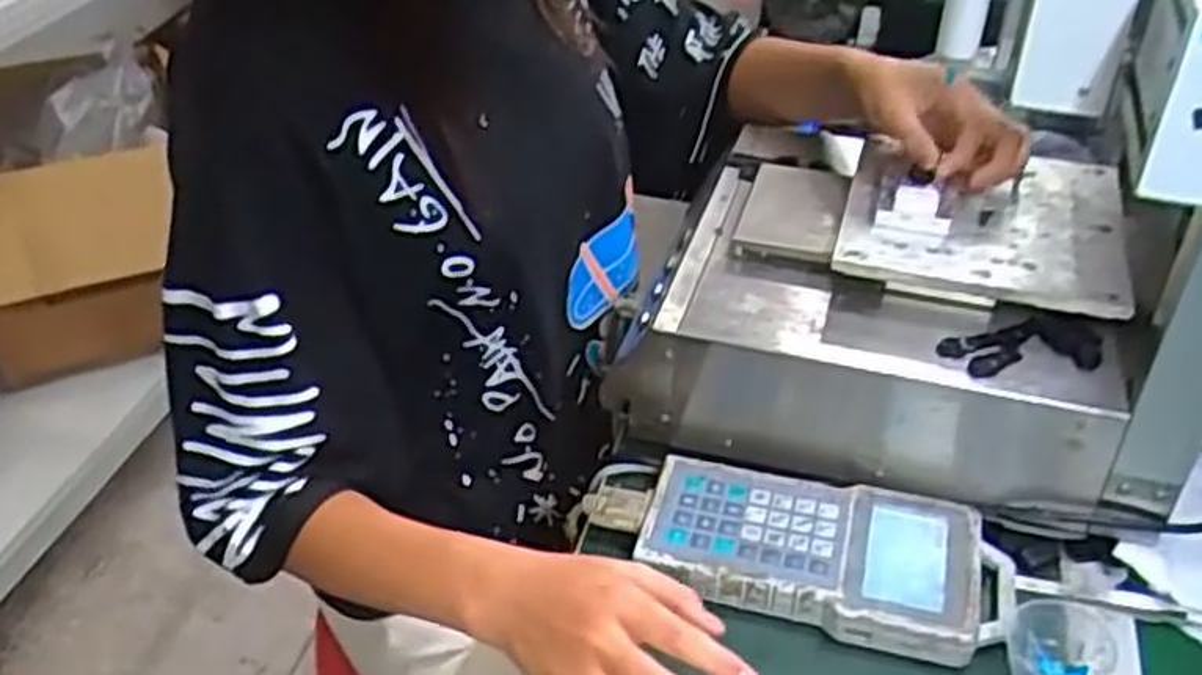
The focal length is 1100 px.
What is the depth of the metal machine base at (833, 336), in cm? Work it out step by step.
Endpoints: (601, 386), (1129, 386)
True span ≈ 38.2 cm
Span in pixels = 1129 − 601 = 528 px
Distance from the camera = focal length × true span / span in pixels = 1100 × 38.2 / 528 = 79.6 cm
